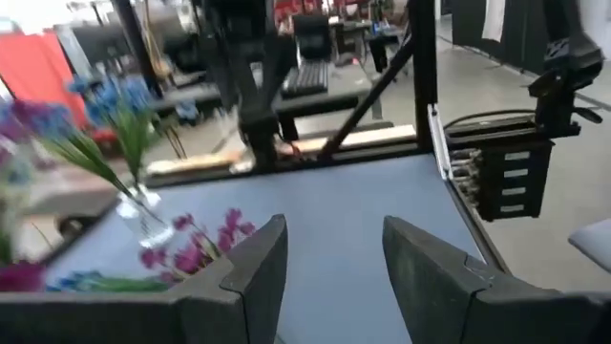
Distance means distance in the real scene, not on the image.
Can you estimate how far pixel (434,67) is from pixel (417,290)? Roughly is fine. Roughly 0.58 metres.
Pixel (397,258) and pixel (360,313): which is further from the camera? Pixel (360,313).
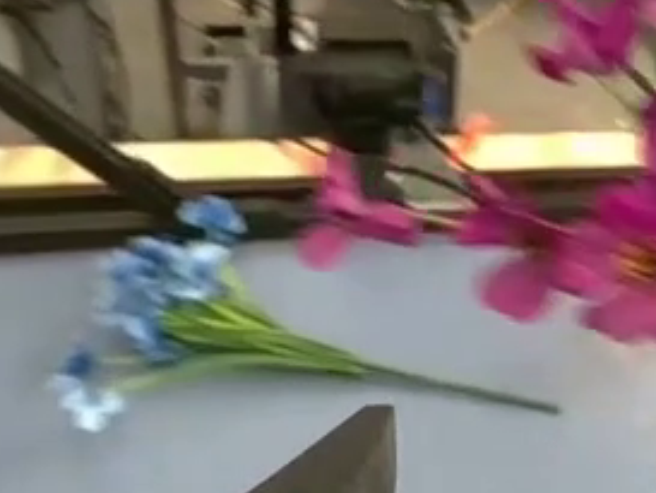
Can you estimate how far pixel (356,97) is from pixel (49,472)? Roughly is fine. Roughly 0.31 metres.
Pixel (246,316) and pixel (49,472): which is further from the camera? Pixel (246,316).
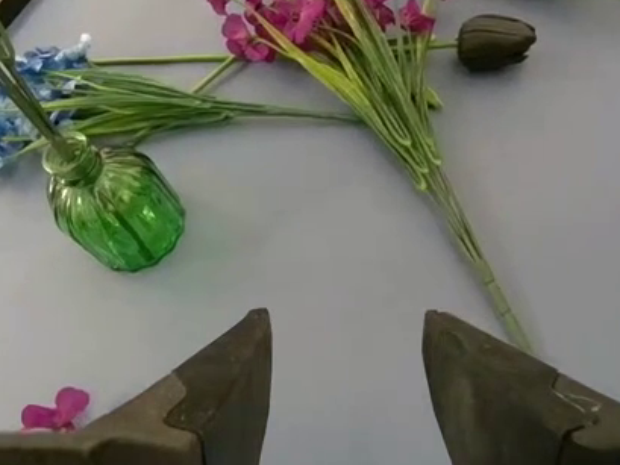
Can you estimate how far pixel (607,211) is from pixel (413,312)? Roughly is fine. Roughly 0.12 metres.
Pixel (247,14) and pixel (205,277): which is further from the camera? Pixel (247,14).
